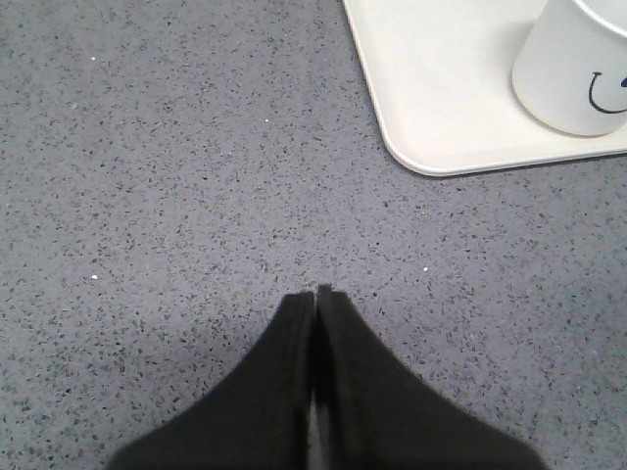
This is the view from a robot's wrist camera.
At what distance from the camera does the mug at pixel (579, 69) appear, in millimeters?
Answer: Roughly 284 mm.
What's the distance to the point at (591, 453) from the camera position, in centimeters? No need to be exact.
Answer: 24 cm or so.
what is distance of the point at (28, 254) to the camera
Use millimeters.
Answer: It's 271 mm away.
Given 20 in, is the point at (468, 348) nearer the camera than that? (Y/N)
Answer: Y
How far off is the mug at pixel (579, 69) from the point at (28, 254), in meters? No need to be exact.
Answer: ~0.33 m
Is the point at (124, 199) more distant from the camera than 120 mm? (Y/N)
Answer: Y
